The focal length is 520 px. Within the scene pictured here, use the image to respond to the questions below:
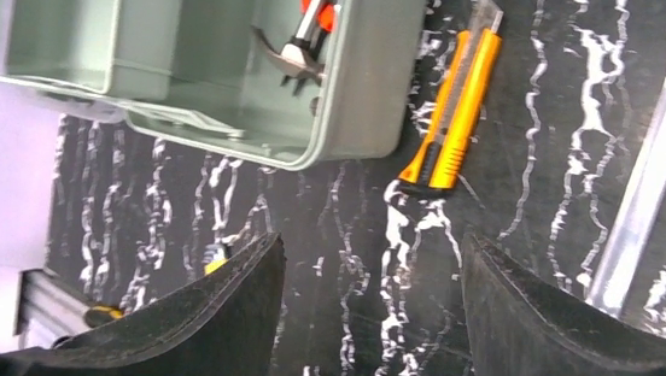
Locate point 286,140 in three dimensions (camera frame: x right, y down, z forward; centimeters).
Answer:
(-3.8, -4.0, 43.8)

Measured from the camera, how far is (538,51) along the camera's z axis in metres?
0.330

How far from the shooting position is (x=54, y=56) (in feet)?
1.524

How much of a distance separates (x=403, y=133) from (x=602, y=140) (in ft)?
0.471

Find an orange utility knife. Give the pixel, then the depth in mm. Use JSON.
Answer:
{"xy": [456, 111], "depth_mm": 351}

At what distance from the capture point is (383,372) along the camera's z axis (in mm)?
401

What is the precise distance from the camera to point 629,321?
291 mm

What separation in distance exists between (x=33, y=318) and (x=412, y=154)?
0.677 m

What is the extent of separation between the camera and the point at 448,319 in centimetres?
36.7

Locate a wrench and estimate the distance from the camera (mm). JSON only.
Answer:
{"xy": [655, 159], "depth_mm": 281}

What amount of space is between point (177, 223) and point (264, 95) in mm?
186

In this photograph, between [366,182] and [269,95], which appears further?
[269,95]

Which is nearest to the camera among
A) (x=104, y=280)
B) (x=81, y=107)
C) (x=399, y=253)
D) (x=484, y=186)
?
(x=484, y=186)

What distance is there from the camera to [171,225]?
0.584 meters

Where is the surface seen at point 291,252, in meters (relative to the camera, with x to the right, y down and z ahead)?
(-0.036, 0.057, 0.468)

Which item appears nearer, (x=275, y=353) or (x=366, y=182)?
(x=366, y=182)

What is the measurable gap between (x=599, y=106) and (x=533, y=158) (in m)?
0.051

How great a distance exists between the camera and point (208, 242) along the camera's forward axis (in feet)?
1.779

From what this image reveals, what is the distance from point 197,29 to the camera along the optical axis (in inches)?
17.65
